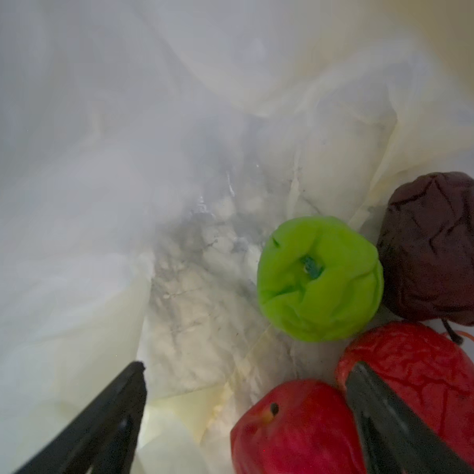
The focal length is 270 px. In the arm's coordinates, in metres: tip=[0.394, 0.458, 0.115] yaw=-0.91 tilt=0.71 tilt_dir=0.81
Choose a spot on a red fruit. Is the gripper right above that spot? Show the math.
Red fruit: at (294, 435)
Going straight down, the gripper lands at: (265, 341)
Error right in the image ≈ 0.017 m
Error up in the image ≈ -0.031 m
Image right, in the arm's axes = (cos(yaw), sin(yaw)) = (cos(-0.91), sin(-0.91)) = (0.614, -0.790)
Image up, in the arm's axes = (-sin(yaw), cos(yaw)) = (0.790, 0.614)
Move = error right × image right + error up × image up = 0.017 × (0.614, -0.790) + (-0.031) × (0.790, 0.614) = (-0.014, -0.032) m
Target = tip + move = (0.394, 0.458) + (-0.014, -0.032) = (0.380, 0.426) m
Length of the move = √((-0.014)² + (-0.032)²) = 0.035 m
Lined up (within 0.02 m)? 0.035 ≥ 0.02, so no
